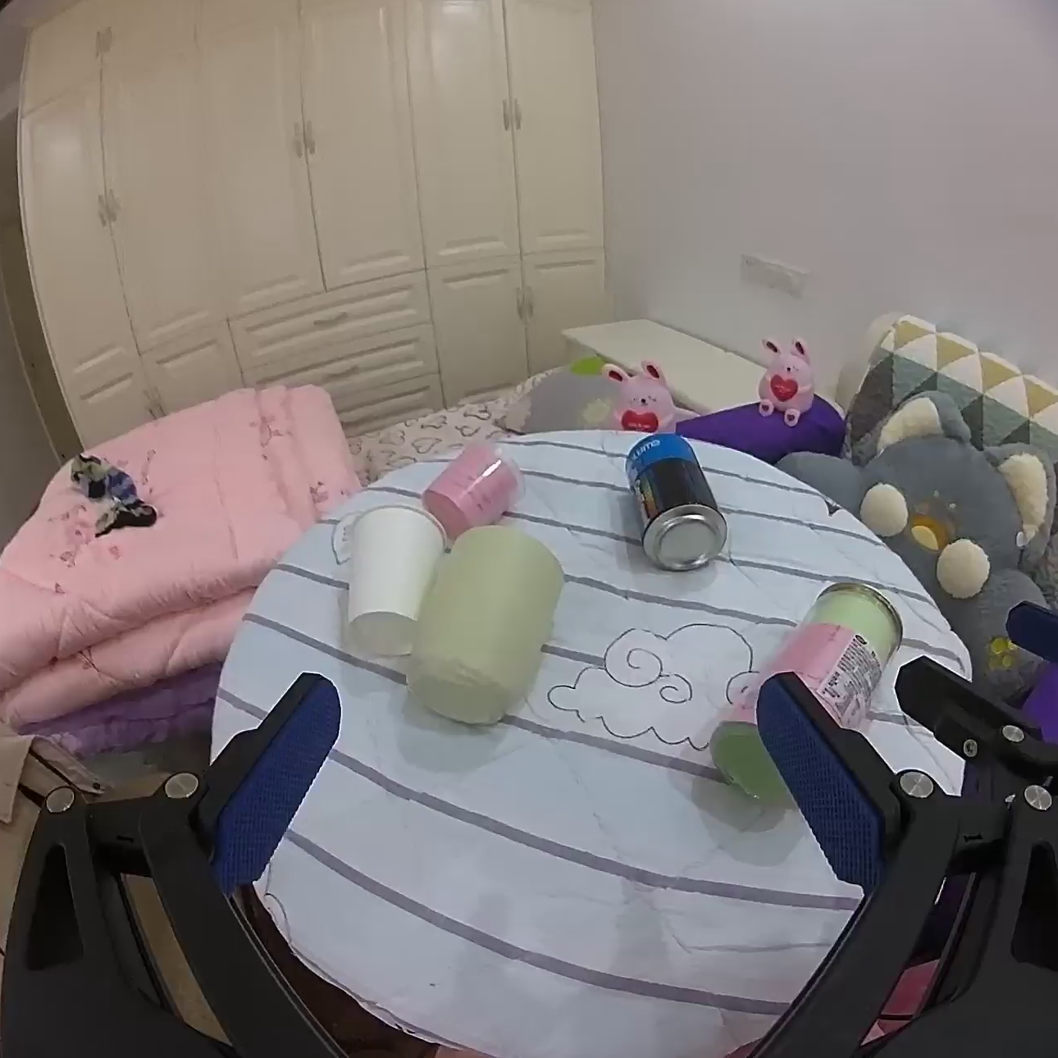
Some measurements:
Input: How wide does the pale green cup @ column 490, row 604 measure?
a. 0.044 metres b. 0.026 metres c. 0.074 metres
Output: c
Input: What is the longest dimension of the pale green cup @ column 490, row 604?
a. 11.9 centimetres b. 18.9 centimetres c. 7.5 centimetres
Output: a
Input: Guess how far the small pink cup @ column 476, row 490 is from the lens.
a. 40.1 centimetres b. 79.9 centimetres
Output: a
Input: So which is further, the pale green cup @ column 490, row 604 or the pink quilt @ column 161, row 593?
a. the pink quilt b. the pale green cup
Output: a
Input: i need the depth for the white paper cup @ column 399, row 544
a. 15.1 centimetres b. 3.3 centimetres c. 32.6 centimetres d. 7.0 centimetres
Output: c
